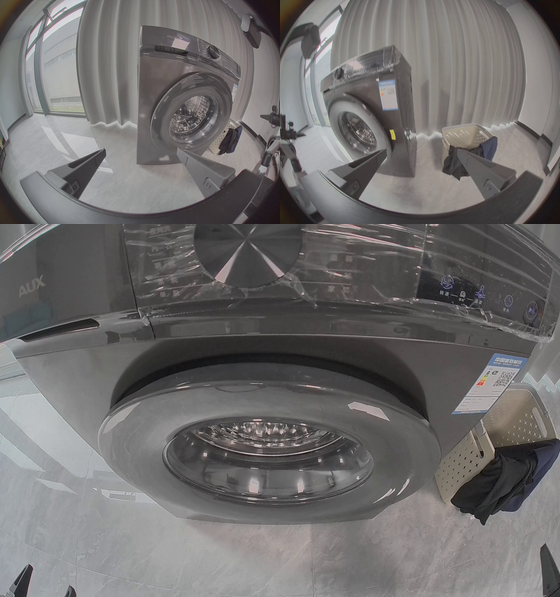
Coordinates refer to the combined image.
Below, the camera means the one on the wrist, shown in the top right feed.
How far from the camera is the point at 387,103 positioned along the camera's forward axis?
280mm

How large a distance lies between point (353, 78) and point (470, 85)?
3.424 feet

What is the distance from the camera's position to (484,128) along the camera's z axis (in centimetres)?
51.4

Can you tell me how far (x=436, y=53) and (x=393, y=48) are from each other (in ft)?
2.232

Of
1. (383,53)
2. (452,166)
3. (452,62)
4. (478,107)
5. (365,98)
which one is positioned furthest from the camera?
(478,107)

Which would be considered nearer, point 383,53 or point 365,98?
point 383,53

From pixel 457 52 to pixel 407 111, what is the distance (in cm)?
85.5

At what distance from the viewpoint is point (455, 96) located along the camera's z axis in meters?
0.849

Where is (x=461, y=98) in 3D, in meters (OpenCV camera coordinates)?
(0.481, -0.163, 0.821)

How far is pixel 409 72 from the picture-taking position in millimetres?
503

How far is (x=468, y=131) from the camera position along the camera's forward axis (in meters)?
0.626

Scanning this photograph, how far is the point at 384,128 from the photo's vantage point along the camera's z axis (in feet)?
0.997

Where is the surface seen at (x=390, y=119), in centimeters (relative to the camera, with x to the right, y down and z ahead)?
(-12.3, 3.0, 30.5)

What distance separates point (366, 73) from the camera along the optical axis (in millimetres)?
228

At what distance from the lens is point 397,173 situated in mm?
485

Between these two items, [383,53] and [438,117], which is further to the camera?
[438,117]

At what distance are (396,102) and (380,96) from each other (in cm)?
6.7
